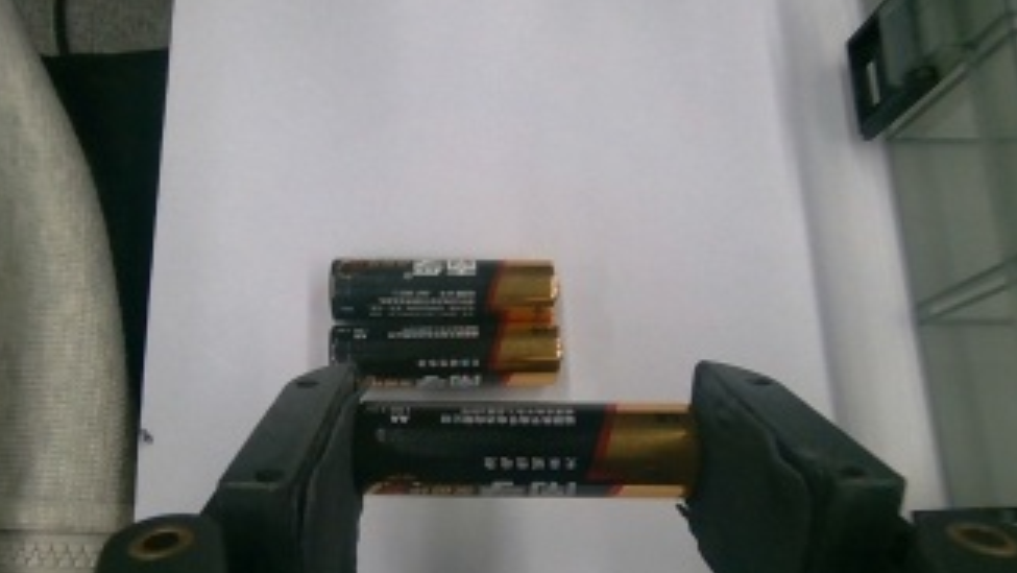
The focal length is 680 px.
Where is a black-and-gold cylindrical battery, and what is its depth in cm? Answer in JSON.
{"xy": [436, 449], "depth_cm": 8.3}
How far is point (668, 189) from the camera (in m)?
0.17
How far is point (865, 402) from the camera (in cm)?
15.8
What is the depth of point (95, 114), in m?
0.27
